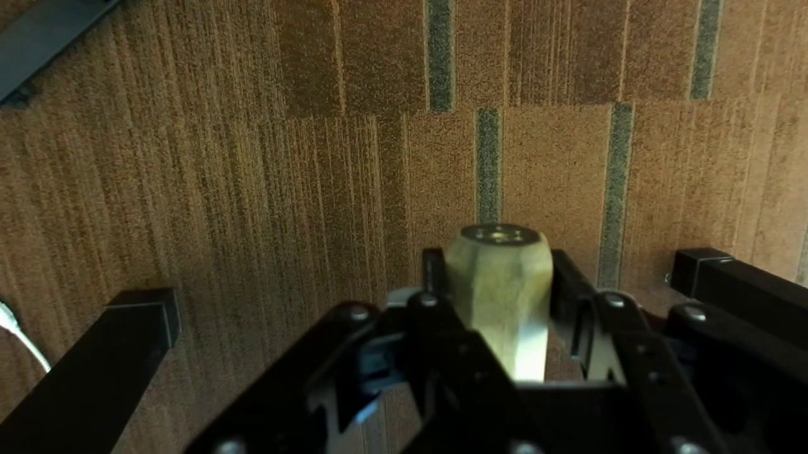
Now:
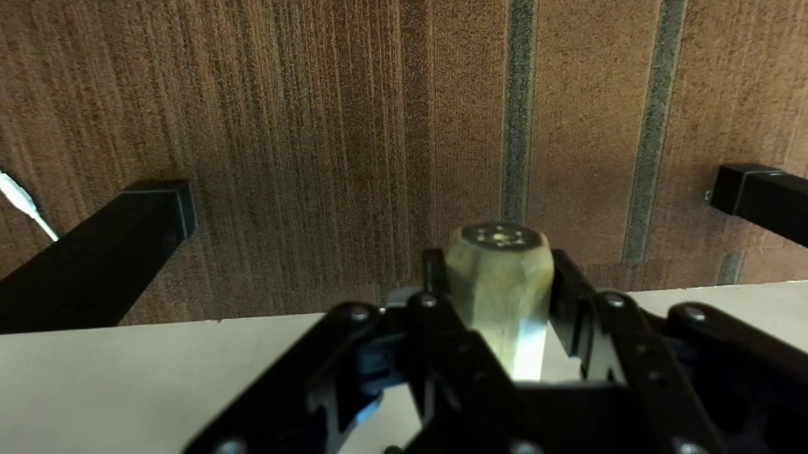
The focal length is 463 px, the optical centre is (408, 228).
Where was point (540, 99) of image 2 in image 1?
[509, 200]
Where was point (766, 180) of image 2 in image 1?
[717, 268]
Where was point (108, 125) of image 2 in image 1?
[95, 240]
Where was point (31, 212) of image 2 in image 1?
[12, 326]
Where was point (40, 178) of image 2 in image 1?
[23, 293]
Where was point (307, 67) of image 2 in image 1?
[291, 180]
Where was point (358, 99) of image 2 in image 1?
[339, 207]
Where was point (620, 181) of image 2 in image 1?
[587, 268]
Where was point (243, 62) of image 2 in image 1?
[229, 178]
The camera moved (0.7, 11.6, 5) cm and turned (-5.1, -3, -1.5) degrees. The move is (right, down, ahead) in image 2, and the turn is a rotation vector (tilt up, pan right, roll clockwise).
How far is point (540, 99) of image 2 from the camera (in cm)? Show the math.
Match in image 1: (509, 200)
Lens distortion: small
With the camera's turn undone = (509, 200) rotated by (5.1, 3, 1.5) degrees = (537, 161)
Shift in y = 161 - 99 = 62 px
Pixels from centre = 161 - 228 = -67 px
Depth = (focal length * move down - pixels from centre * move ahead) / shift = (463 * 11.6 - (-67) * 5) / 62 = (5370.8 - (-335)) / 62 = 5705.8 / 62 = 92.0 cm
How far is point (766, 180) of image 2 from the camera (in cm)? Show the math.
Match in image 1: (717, 268)
Lens distortion: small
With the camera's turn undone = (717, 268) rotated by (5.1, 3, 1.5) degrees = (751, 236)
Shift in y = 236 - 180 = 56 px
Pixels from centre = 236 - 228 = 8 px
Depth = (focal length * move down - pixels from centre * move ahead) / shift = (463 * 11.6 - 8 * 5) / 56 = (5370.8 - 40) / 56 = 5330.8 / 56 = 95.2 cm
